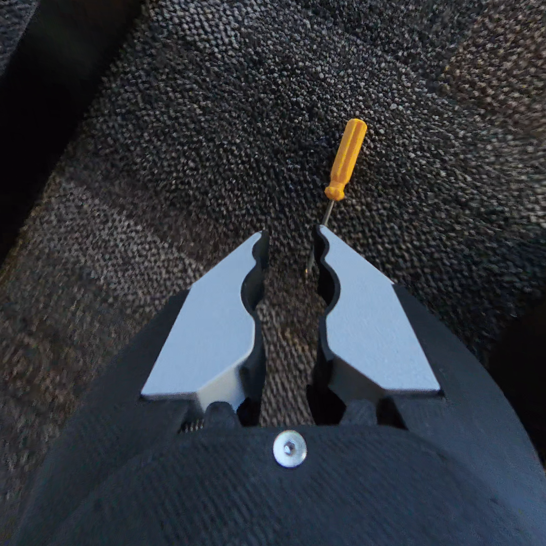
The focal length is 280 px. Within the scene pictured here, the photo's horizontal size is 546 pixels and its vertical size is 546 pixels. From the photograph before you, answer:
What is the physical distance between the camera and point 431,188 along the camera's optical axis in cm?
17.4

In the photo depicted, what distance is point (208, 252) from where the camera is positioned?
0.220 metres

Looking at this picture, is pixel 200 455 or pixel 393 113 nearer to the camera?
pixel 200 455

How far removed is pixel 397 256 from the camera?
0.621ft

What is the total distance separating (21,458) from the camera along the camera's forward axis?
11.63 inches

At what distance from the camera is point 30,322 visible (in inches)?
10.92

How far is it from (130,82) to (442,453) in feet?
0.885

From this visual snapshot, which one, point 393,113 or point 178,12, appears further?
point 178,12

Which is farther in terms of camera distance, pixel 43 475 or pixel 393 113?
pixel 393 113

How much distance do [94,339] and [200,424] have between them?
272 millimetres

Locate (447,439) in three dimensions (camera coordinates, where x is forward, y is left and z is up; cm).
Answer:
(5.4, -3.5, -3.3)

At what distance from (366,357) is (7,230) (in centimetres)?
34.2

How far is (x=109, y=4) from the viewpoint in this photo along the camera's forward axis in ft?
0.667

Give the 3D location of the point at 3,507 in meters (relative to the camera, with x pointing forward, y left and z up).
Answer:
(0.306, 0.259, -0.226)

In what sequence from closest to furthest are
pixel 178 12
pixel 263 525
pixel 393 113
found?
pixel 263 525, pixel 393 113, pixel 178 12

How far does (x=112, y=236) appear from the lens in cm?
24.3

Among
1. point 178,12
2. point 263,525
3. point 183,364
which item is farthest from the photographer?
point 178,12

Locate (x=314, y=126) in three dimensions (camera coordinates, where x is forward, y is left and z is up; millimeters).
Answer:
(185, -30, 103)

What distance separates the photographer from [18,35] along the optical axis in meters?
0.246

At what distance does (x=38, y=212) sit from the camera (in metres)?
0.280

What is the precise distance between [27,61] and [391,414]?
370 millimetres

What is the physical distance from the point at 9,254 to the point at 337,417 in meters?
0.329

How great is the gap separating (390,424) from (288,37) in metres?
0.229
